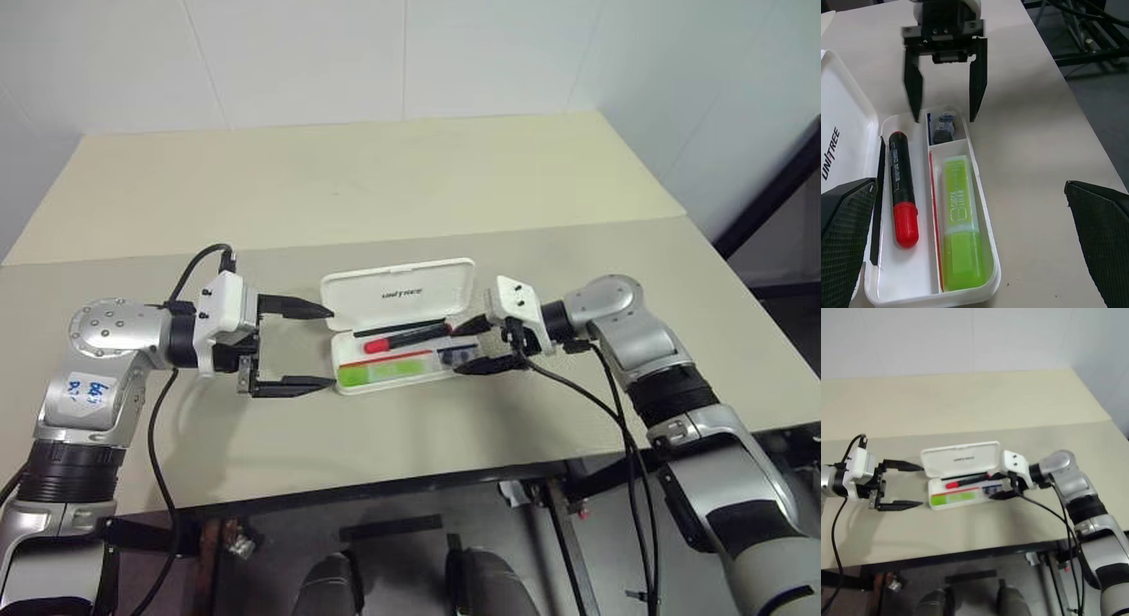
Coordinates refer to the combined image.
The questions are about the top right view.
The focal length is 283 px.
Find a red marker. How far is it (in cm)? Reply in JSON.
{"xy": [902, 189], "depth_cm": 22.3}
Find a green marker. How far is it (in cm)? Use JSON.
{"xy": [961, 212], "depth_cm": 20.7}
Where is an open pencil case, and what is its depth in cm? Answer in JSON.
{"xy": [833, 149], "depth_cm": 20.6}
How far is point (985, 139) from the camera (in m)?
0.269
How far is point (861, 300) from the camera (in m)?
0.186
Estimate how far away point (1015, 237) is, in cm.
19.9
